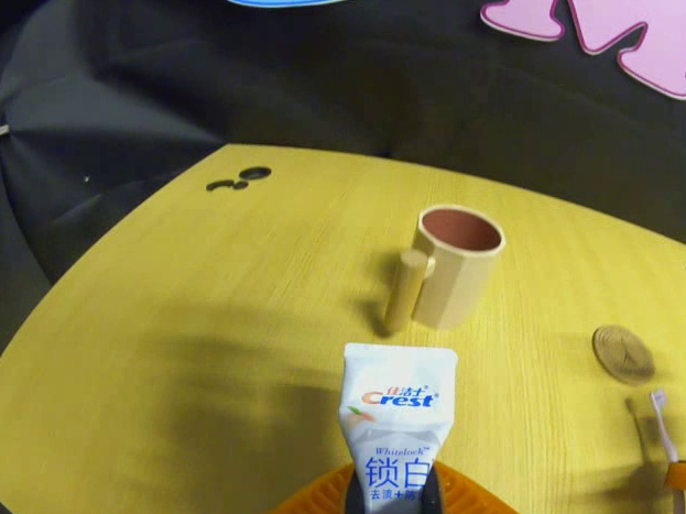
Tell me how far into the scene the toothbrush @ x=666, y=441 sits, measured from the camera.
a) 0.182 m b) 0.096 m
a) 0.182 m
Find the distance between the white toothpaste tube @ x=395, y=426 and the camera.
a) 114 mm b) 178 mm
a) 114 mm
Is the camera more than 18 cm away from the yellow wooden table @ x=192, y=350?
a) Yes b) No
a) Yes
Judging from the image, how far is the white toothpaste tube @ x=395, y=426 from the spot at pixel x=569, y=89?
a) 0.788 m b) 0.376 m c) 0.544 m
c) 0.544 m
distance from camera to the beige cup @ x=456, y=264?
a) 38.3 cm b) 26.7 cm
b) 26.7 cm
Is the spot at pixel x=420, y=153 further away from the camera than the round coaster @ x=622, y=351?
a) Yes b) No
a) Yes
